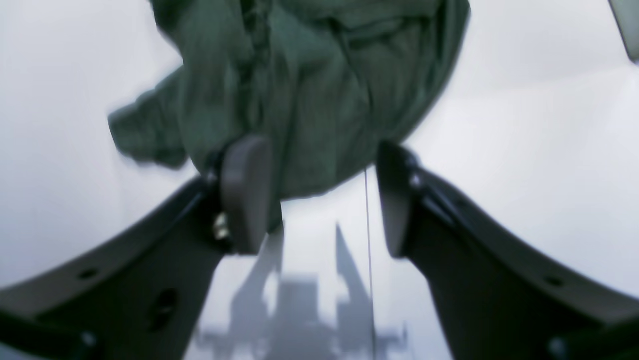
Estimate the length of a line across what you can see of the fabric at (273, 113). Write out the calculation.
True span ~ 30.4 cm
Edges: (113, 113), (425, 113)
Span in pixels = 425 - 113 = 312 px
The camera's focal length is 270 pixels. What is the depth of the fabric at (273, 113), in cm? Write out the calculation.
Distance from the camera = focal length * true span / span in pixels = 270 * 30.4 / 312 = 26.3 cm
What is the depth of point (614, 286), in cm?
26.9
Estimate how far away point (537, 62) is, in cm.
29.3
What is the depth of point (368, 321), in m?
0.26
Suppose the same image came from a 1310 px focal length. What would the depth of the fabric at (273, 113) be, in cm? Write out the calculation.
Distance from the camera = focal length * true span / span in pixels = 1310 * 30.4 / 312 = 127.6 cm
